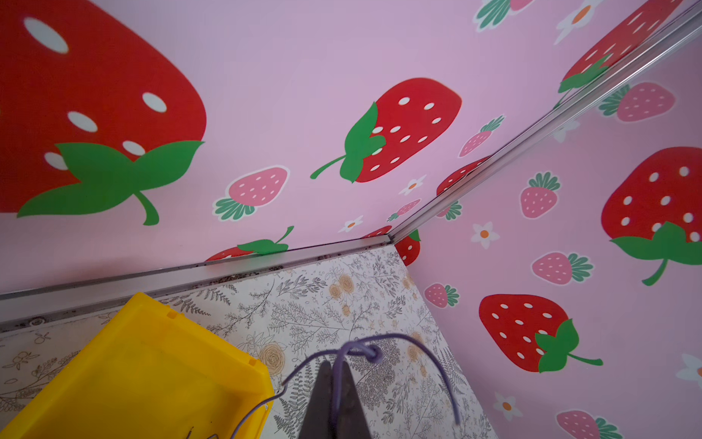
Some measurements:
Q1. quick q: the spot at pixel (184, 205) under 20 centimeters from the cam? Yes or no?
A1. no

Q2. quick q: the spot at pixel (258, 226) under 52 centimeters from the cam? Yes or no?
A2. yes

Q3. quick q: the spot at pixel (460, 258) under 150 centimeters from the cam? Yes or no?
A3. yes

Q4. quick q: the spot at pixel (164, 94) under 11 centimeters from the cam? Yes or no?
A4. no

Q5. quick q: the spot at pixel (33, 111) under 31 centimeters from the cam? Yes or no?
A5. yes

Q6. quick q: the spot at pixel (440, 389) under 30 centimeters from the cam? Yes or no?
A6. no

